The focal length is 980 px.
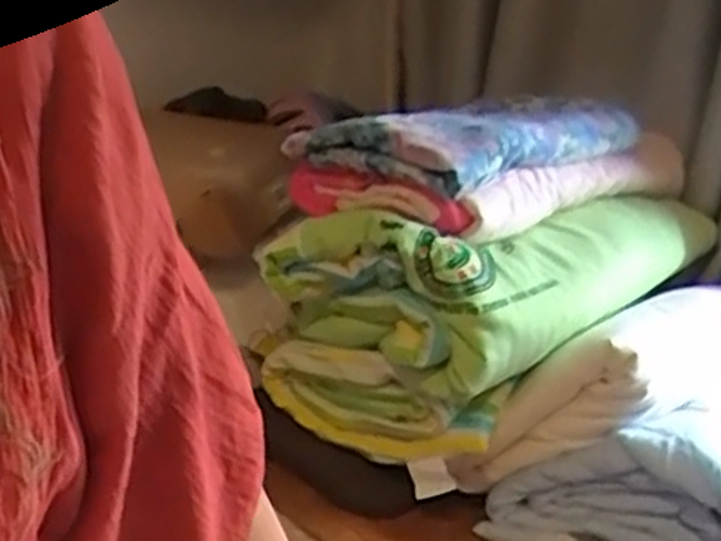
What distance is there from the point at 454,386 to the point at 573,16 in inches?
28.78

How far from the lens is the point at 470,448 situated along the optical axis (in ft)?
3.379

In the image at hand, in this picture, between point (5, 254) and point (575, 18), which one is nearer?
point (5, 254)

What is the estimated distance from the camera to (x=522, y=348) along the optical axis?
38.75 inches

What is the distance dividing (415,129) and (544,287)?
220 millimetres

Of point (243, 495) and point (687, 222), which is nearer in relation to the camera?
point (243, 495)

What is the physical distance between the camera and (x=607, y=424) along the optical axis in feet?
3.288

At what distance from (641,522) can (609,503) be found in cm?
3.8

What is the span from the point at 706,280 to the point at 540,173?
0.338 meters

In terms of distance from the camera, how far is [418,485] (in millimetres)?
1053

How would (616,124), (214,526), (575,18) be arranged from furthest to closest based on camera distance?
1. (575,18)
2. (616,124)
3. (214,526)

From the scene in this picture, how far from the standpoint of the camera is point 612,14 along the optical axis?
1446 millimetres

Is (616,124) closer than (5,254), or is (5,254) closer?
(5,254)

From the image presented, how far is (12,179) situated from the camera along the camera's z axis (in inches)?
10.74

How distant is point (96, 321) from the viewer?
311 mm

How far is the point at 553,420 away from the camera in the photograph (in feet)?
3.374

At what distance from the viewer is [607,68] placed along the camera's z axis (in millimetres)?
1452

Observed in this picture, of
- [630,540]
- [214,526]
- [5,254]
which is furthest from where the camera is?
[630,540]

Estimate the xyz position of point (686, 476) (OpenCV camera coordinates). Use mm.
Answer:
(314, 199, 937)

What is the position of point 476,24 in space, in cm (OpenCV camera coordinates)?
(17.9, -38.0, 151.3)

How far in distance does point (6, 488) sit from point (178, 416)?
0.373 ft

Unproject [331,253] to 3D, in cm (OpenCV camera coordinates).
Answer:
(-3.0, -1.8, 102.5)

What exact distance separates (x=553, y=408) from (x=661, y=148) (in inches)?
21.60
